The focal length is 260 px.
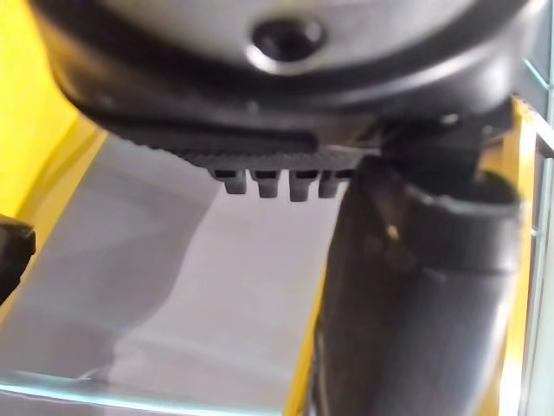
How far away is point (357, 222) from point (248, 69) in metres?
0.036

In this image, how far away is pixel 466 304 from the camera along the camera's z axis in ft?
0.148

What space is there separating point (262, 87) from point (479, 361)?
0.061 metres

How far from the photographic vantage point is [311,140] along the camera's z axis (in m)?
0.050

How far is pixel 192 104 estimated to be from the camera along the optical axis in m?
0.045

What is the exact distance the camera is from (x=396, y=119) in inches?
1.81

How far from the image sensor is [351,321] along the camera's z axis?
0.055 m

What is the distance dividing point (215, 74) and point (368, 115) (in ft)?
0.089

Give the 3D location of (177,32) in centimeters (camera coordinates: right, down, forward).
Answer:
(-1.7, -2.9, 3.9)

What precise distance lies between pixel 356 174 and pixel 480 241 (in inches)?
1.03

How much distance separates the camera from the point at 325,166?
0.225 ft

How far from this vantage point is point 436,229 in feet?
0.149

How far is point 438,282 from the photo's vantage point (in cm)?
4.6

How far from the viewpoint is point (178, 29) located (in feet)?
0.128

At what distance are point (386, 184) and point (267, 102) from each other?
0.027 m

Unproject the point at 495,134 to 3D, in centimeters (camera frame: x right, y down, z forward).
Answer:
(3.6, -1.6, 4.5)

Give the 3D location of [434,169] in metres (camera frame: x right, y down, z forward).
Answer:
(0.027, -0.010, 0.048)

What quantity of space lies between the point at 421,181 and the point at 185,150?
0.047m
